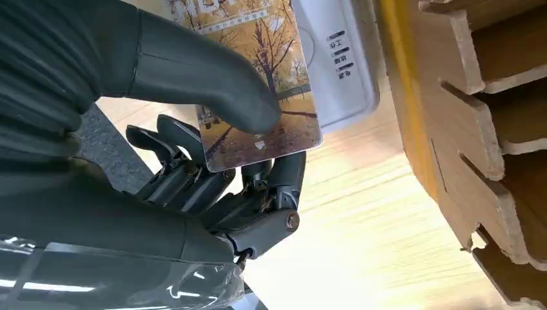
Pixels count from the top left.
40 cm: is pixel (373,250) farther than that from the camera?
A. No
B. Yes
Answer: A
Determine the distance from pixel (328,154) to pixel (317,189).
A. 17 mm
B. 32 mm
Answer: B
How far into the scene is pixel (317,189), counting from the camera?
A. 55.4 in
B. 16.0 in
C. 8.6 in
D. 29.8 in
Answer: C
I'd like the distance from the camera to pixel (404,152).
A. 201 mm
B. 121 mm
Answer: A
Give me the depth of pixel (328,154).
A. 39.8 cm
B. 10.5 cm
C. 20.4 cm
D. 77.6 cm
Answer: C
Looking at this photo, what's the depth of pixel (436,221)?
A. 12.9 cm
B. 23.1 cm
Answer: B
